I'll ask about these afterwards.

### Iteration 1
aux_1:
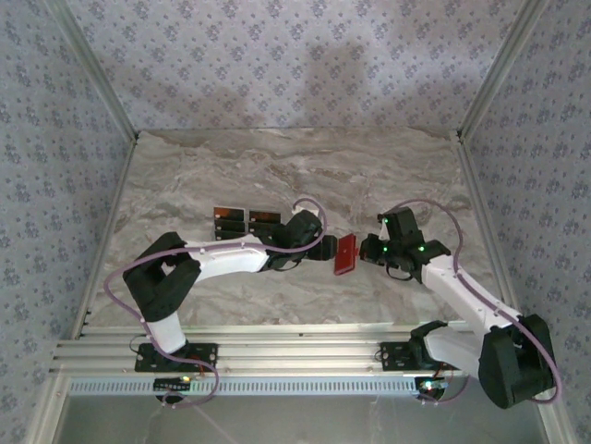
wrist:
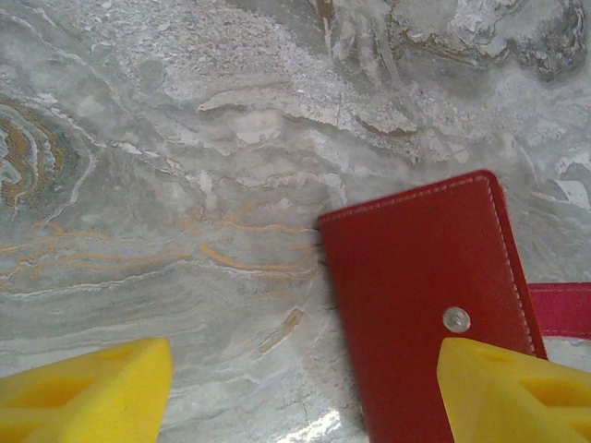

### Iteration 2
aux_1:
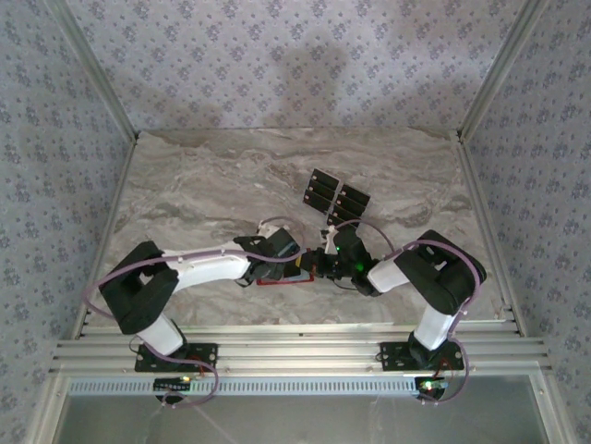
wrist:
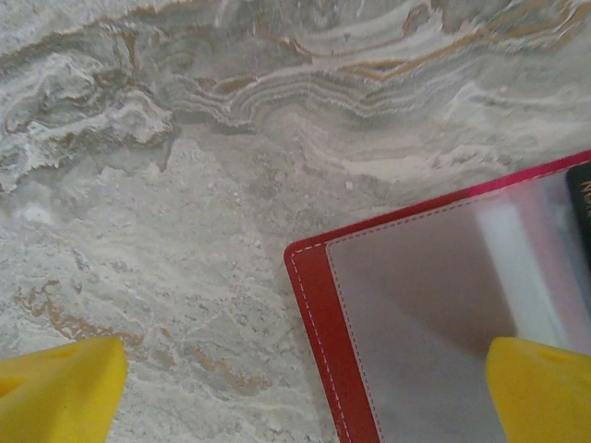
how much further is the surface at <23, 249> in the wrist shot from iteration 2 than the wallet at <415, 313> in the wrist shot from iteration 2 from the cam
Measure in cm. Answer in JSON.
{"result_cm": 5.0}
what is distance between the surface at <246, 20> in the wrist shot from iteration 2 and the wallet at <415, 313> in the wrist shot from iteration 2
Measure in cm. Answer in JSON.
{"result_cm": 11.8}
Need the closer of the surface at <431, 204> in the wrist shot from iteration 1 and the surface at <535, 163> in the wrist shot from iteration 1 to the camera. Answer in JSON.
{"result": "surface at <431, 204> in the wrist shot from iteration 1"}
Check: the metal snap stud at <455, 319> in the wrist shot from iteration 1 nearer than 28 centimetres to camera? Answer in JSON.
{"result": true}
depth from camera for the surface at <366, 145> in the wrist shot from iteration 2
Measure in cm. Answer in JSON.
{"result_cm": 11.8}
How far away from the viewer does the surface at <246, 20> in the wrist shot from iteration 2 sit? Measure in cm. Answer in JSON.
{"result_cm": 13.2}
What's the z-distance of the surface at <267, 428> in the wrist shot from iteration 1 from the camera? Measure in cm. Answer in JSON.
{"result_cm": 14.7}
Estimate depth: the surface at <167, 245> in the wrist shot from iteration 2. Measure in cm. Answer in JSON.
{"result_cm": 13.9}
